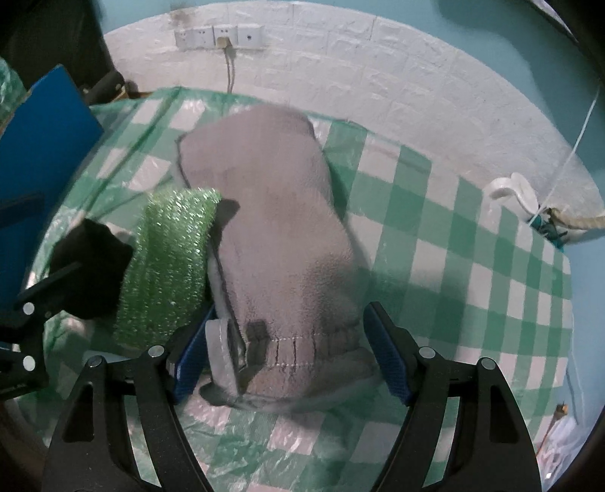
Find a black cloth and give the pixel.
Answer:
[91,269]

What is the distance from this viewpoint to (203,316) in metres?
0.093

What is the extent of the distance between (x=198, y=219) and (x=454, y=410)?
225mm

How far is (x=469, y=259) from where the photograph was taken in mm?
153

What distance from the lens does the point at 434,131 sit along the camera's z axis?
508 millimetres

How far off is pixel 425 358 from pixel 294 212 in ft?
0.275

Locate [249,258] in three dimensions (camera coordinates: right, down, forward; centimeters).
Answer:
(-2.0, 0.6, 10.5)

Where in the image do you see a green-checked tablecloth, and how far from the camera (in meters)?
[435,242], 0.156 meters

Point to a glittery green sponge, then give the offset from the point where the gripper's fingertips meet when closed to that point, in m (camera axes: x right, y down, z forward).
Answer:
(170, 265), offset (-0.067, -0.026, -0.015)

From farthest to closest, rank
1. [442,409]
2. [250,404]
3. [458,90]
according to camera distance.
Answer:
[458,90], [250,404], [442,409]

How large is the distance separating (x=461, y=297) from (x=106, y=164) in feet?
1.073

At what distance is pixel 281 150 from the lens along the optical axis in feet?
0.421

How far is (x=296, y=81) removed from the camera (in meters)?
0.556

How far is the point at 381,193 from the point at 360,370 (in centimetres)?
12.9

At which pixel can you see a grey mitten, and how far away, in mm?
(272,235), 106 mm

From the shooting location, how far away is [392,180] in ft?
0.539

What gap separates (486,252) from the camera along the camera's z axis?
15.3cm

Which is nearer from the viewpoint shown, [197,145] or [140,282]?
[140,282]

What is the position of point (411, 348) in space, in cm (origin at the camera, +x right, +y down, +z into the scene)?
(4.5, 3.9, 7.4)

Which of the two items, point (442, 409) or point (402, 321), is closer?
point (442, 409)

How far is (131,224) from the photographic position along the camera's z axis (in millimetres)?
149
